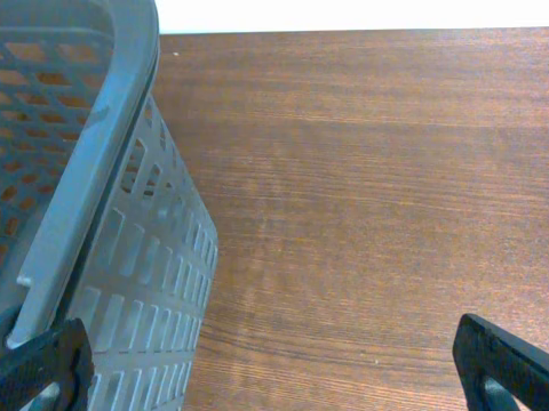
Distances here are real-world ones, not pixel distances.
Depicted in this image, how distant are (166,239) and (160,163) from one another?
5.4cm

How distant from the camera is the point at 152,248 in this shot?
0.710 ft

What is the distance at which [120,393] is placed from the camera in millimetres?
196

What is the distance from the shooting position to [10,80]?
27.3cm

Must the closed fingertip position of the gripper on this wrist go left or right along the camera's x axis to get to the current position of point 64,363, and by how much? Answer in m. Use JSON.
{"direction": "left", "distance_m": 0.048}

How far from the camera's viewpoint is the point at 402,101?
448 mm

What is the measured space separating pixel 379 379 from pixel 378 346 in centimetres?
2.9

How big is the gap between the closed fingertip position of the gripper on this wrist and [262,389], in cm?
29.2

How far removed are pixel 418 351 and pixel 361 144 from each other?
228mm

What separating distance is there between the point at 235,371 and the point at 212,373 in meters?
0.02

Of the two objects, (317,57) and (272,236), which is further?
(317,57)

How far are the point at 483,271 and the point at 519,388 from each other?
33.0cm

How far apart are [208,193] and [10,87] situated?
21.8 centimetres

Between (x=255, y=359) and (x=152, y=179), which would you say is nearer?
(x=152, y=179)

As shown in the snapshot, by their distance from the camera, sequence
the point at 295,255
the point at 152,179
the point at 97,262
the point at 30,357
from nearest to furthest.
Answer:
the point at 30,357, the point at 97,262, the point at 152,179, the point at 295,255

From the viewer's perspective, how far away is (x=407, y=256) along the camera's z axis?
37.6 cm

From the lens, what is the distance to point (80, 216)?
0.12m

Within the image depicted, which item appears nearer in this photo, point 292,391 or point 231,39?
point 292,391

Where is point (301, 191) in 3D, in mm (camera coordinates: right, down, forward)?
(31, -16, 423)

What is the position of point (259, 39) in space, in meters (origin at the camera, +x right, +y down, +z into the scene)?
(-0.022, -0.234, 0.522)

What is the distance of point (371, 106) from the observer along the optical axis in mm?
451

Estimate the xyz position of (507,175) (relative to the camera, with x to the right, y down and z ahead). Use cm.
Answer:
(24.7, -3.2, 39.2)

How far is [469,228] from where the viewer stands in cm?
37.7

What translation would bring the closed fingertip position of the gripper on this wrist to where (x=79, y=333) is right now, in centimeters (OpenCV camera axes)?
(-4.8, -0.2, -0.3)

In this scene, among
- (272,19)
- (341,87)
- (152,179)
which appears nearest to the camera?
(152,179)

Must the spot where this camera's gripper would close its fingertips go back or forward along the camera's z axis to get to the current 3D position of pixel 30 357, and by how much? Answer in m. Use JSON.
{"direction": "back", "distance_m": 0.021}

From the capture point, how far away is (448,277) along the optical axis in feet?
1.19
